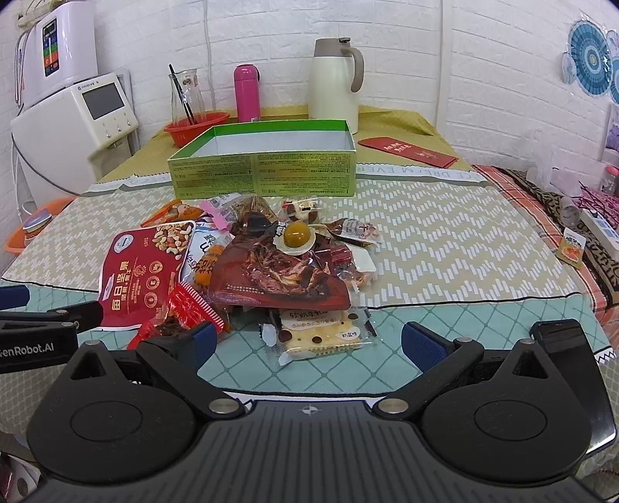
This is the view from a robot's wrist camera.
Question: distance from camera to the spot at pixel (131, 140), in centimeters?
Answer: Close to 80 cm.

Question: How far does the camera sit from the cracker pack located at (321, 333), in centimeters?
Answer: Somewhere near 21 cm.

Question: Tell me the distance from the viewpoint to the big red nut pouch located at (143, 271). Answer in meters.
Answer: 0.26 m or so.

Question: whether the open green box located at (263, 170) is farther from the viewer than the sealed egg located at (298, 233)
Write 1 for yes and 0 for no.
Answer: 1

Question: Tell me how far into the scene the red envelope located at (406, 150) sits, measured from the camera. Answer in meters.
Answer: The camera is 0.59 m from the red envelope located at (406, 150).

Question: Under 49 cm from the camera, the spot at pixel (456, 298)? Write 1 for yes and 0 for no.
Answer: 1

